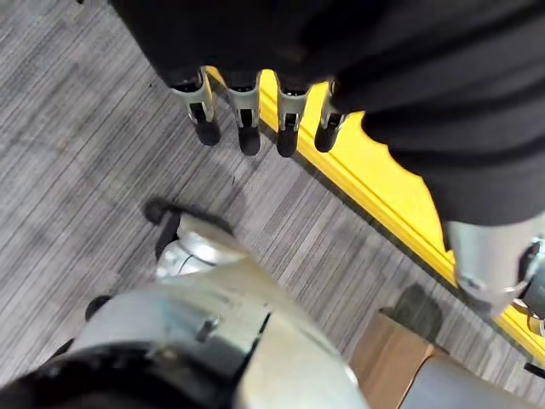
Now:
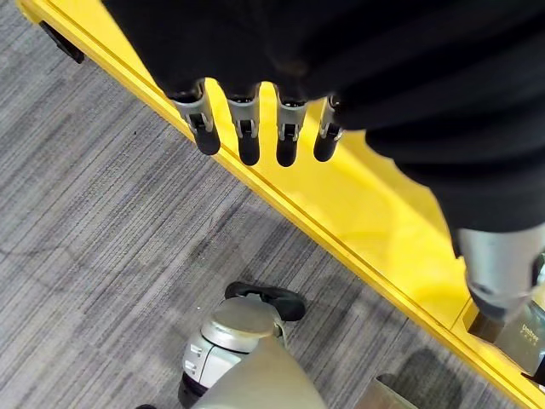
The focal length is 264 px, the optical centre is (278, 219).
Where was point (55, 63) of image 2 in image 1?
[53, 2]
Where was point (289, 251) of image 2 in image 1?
[306, 206]
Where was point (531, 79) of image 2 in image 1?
on the gripper
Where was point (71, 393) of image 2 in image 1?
hidden
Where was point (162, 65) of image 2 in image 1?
on the gripper
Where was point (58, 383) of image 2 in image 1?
hidden
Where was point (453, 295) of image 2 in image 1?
hidden
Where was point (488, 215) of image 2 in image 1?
on the gripper
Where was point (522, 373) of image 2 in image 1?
hidden
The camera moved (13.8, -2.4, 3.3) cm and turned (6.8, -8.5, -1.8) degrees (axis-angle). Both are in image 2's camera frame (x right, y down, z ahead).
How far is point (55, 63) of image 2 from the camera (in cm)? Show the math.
Same point in image 1: (53, 2)
Lens distortion: too large to triangulate
Estimated depth ≈ 55.3 cm
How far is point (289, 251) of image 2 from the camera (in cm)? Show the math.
Same point in image 1: (306, 206)
Lens distortion: small
With the camera's turn undone = (306, 206) rotated by (-6.8, 8.5, 1.8) degrees = (347, 239)
Shift in x = 347 - 289 = 58 px
Pixels from centre = 347 - 278 = 69 px
Depth = (focal length × move right - pixels from centre × move ahead) / shift = (264 × 13.8 - 69 × 3.3) / 58 = (3643.2 - 227.7) / 58 = 3415.5 / 58 = 58.9 cm
